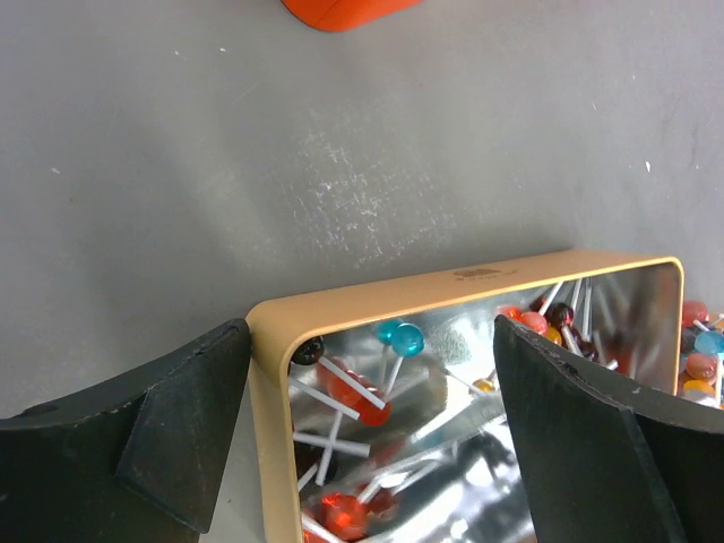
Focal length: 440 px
1. So how far away from us is point 450,278 in this picture in mm? Roughly is fine. Spell it out.
one hundred eighty-two millimetres
2. Point 687,257 from point 674,51, distance in mm? Roughly is fine. Spell it out.
one hundred twenty-nine millimetres
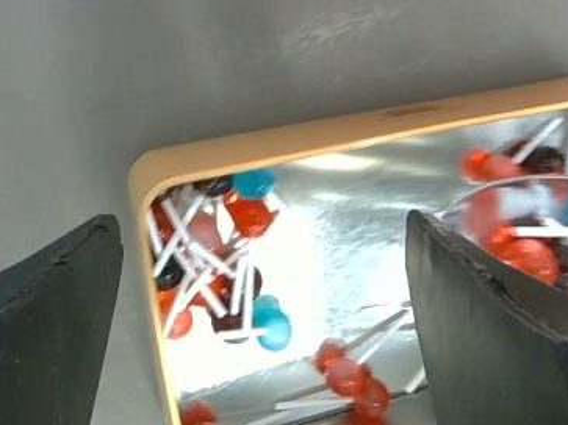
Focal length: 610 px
3. So how far away from us is point 442,153 in this picture in mm? Roughly is fine. Spell it out.
two hundred thirty-three millimetres
4. Point 534,380 from point 442,153, distance in mm? Roughly is fine. Spell it out.
one hundred sixty millimetres
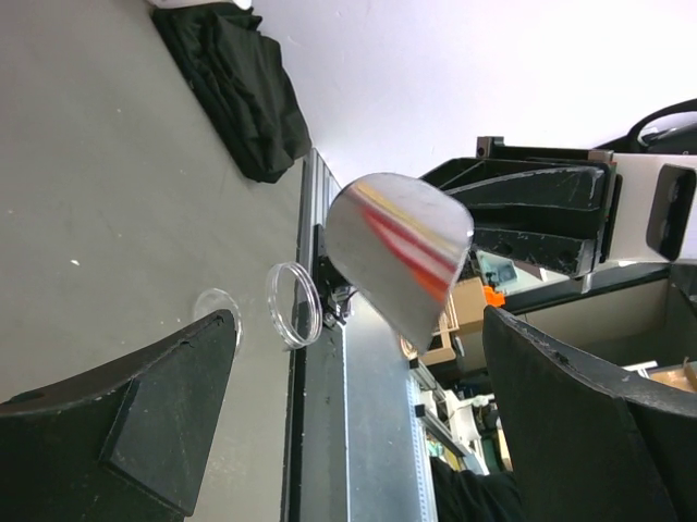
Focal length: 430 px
5. So how far away from us is point 107,296 in this picture in mm? Roughly is fine. Spell it out.
three hundred twenty-eight millimetres
6. Point 466,489 from point 577,421, distance in mm? Roughly is fine. Spell it out.
one thousand two hundred twenty-one millimetres
